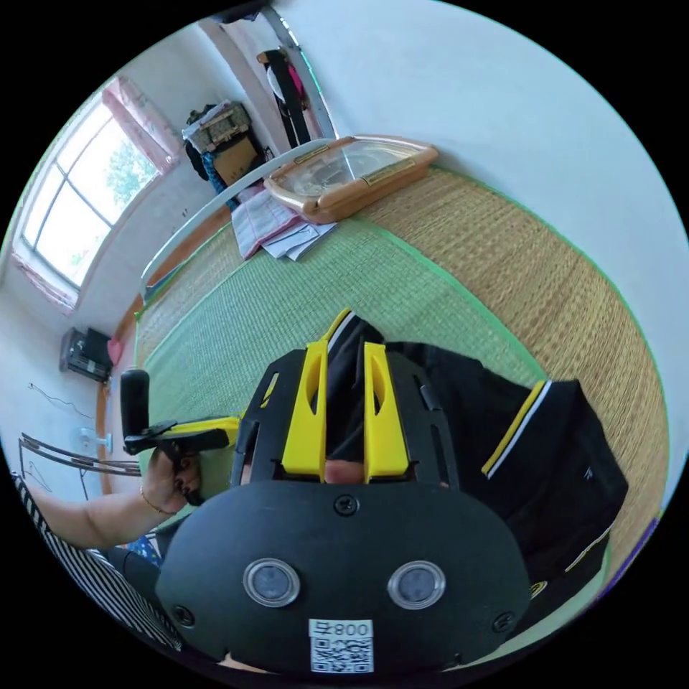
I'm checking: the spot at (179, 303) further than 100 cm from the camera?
No.
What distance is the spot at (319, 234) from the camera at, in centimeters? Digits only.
39.3
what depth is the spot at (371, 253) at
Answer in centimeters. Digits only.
33.5
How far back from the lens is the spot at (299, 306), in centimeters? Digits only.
34.1
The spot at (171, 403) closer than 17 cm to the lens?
No.
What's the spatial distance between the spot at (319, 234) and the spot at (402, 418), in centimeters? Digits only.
43.1
